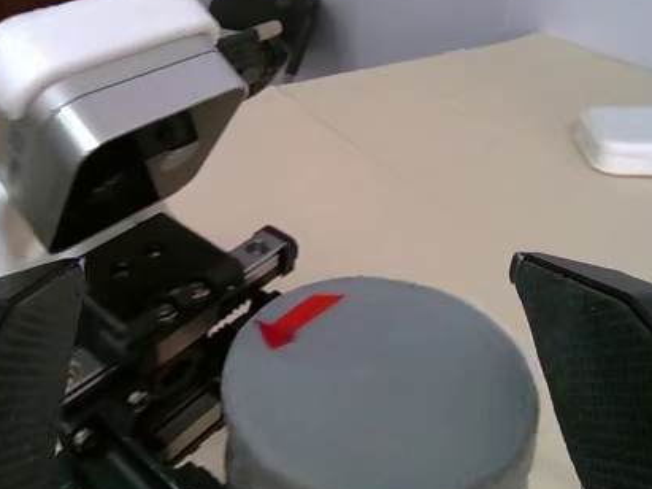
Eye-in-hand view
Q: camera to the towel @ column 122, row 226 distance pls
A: can't see any towel
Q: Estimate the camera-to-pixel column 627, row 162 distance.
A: approximately 50.6cm
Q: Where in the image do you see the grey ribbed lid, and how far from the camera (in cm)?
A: column 383, row 397, 10.0cm
